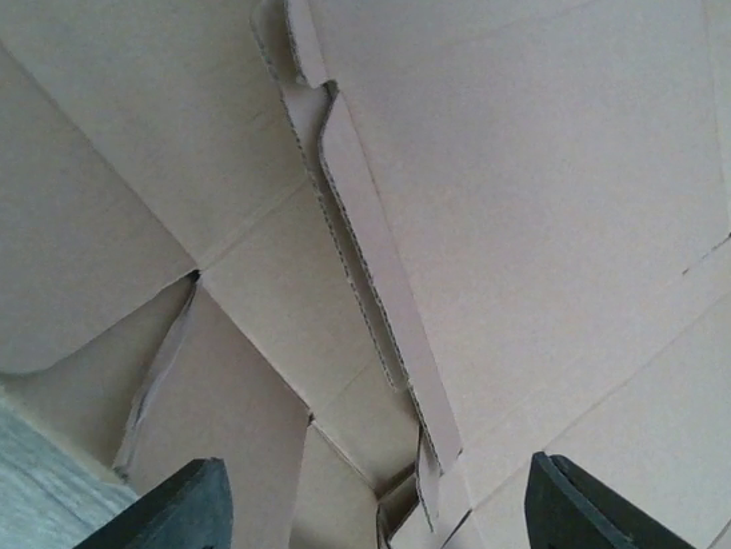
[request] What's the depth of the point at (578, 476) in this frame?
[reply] 78 millimeters.
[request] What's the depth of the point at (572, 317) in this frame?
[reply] 213 millimeters.
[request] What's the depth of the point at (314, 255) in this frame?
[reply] 156 millimeters.
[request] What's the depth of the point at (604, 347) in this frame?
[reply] 227 millimeters.
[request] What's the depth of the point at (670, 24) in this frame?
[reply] 222 millimeters.
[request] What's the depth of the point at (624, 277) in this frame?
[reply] 228 millimeters.
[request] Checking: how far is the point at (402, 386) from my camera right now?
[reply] Roughly 160 millimeters.
